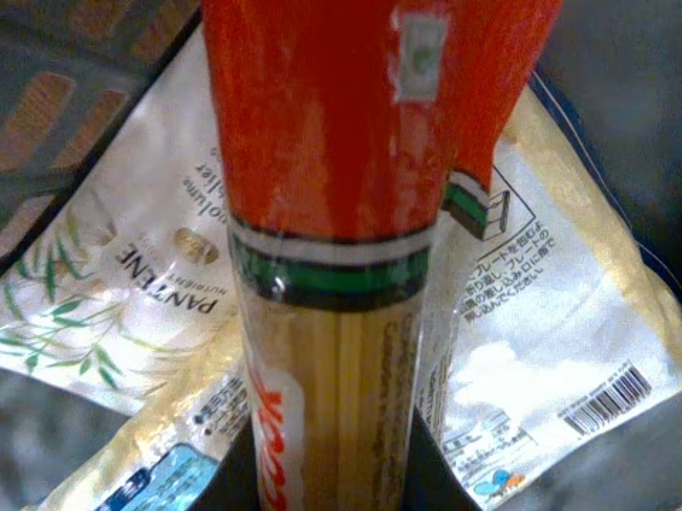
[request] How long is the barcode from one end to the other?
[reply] 25 millimeters
